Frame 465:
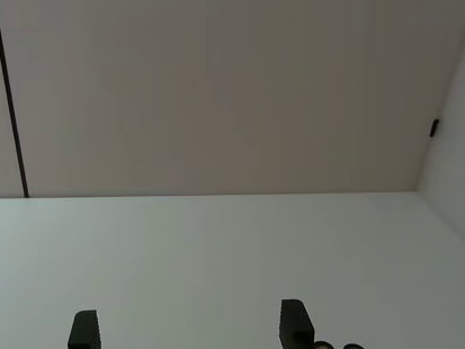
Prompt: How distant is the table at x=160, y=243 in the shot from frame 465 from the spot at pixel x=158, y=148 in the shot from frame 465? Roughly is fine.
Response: 0.10 meters

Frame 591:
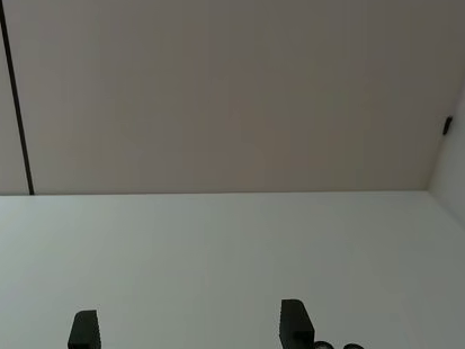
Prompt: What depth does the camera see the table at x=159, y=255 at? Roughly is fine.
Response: 0.39 meters.

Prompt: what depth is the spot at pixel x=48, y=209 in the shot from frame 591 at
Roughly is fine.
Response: The camera is 0.42 meters from the spot at pixel x=48, y=209 in the shot from frame 591.

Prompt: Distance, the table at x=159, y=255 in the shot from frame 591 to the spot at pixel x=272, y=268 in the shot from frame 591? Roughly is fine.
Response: They're about 0.10 meters apart.

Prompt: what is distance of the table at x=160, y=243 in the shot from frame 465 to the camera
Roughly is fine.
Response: Estimated at 0.40 meters.

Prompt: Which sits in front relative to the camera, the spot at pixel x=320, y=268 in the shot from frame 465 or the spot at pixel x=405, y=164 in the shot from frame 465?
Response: Looks like the spot at pixel x=320, y=268 in the shot from frame 465.

